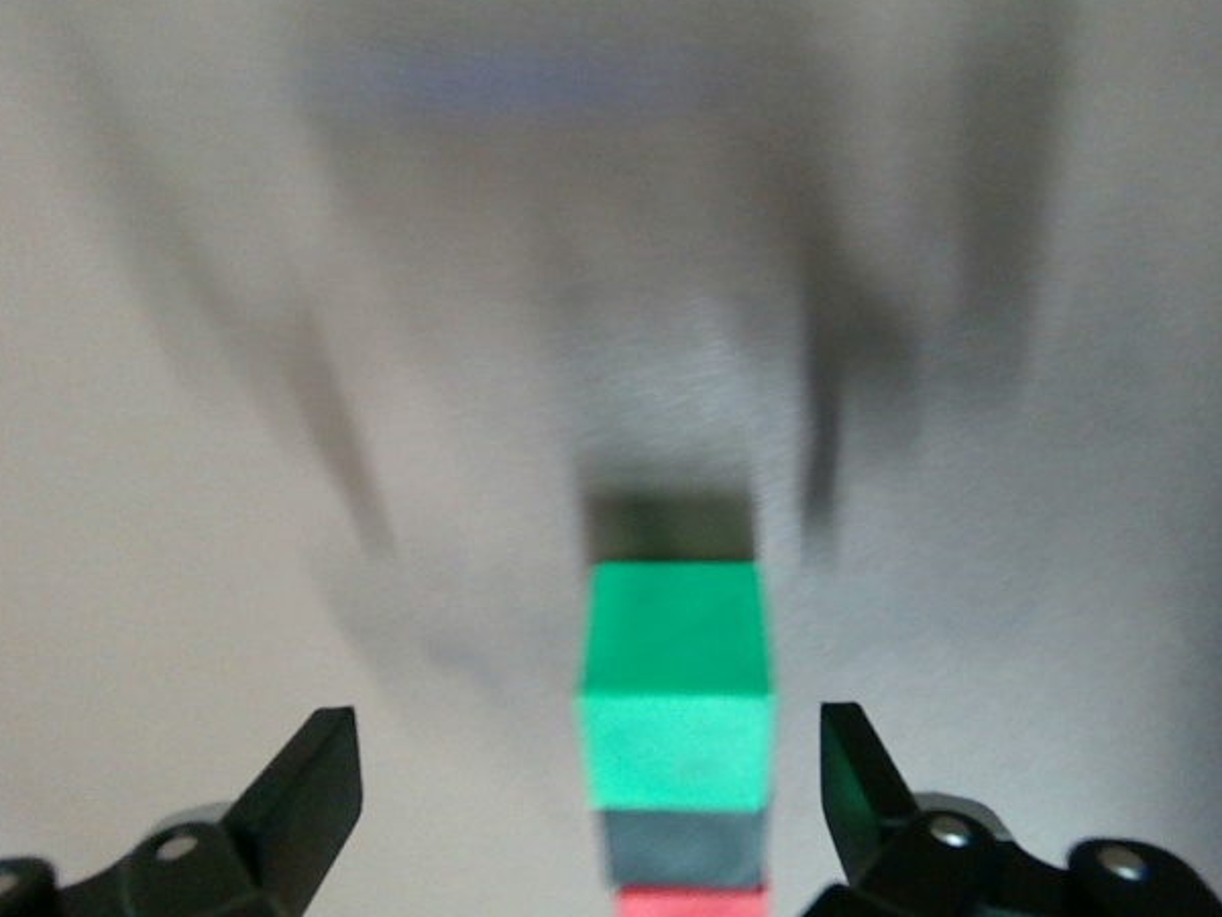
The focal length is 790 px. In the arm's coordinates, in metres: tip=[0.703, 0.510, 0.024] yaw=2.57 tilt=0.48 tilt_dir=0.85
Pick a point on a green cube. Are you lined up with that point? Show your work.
Green cube: at (677, 691)
Going straight down, the gripper lands at: (590, 718)
Offset right in the picture ≈ 0.018 m
Offset up in the picture ≈ 0.026 m
Picture right, in the arm's axes = (cos(yaw), sin(yaw)) = (cos(2.57), sin(2.57)) = (-0.841, 0.541)
Picture up, in the arm's axes = (-sin(yaw), cos(yaw)) = (-0.541, -0.841)
Move = offset right × picture right + offset up × picture up = 0.018 × (-0.841, 0.541) + 0.026 × (-0.541, -0.841) = (-0.029, -0.012) m
Target = tip + move = (0.703, 0.510) + (-0.029, -0.012) = (0.674, 0.498) m
Length of the move = √((-0.029)² + (-0.012)²) = 0.031 m
Lined up (within 0.02 m)? 0.031 ≥ 0.02, so no
